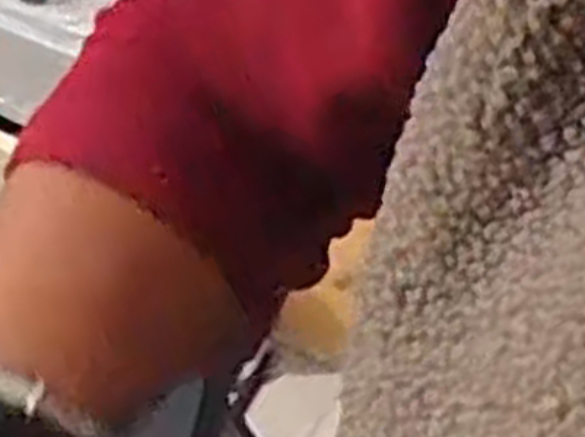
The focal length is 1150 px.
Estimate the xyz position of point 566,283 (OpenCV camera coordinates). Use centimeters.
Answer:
(5.3, 1.2, 21.9)

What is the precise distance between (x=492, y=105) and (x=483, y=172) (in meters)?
0.016

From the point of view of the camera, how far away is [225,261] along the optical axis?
13.32 inches

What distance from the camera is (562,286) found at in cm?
22.0

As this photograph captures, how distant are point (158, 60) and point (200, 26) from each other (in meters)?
0.016

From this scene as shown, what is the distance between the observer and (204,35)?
313 millimetres

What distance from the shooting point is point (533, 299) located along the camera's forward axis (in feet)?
0.755

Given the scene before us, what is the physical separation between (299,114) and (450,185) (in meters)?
0.078

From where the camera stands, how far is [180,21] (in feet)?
1.059

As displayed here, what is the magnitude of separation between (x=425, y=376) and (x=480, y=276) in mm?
26

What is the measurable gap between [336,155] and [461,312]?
102mm

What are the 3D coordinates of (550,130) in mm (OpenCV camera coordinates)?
(53, -18, 232)

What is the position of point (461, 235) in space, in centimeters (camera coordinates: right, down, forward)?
(3.7, 0.4, 25.0)

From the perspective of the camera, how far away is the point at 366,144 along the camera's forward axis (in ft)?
1.143

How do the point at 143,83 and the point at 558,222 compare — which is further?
the point at 143,83

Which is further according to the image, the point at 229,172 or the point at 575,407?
the point at 229,172

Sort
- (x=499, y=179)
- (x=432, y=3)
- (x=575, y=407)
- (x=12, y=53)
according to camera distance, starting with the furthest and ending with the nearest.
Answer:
(x=12, y=53), (x=432, y=3), (x=499, y=179), (x=575, y=407)

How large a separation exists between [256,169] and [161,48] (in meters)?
0.043

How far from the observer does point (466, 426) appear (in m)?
0.241

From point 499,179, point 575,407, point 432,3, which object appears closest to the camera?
point 575,407

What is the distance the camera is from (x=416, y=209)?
25.4 cm

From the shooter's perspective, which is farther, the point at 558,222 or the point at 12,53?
the point at 12,53

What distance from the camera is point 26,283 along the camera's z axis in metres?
0.303
